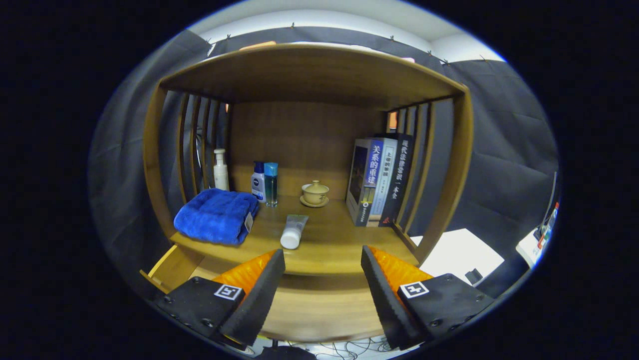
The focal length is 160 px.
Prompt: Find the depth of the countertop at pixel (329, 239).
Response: about 350mm

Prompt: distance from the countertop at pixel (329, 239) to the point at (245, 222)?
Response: about 197mm

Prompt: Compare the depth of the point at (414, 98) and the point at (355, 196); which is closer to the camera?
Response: the point at (414, 98)

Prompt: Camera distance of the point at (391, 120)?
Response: about 472mm

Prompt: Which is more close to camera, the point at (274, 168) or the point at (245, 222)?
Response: the point at (245, 222)

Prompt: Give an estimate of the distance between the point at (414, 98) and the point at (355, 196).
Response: about 337mm

